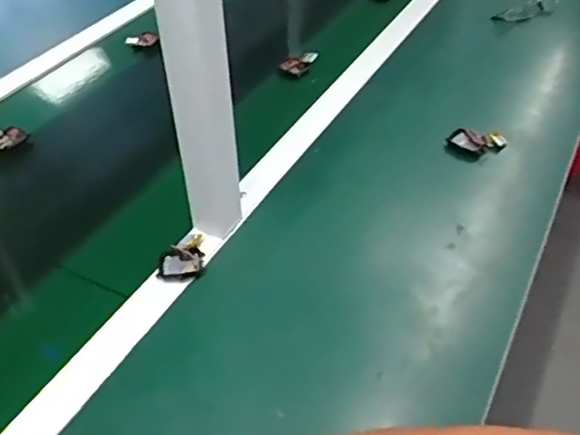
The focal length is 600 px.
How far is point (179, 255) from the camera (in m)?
0.615
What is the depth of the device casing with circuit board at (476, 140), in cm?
76.0
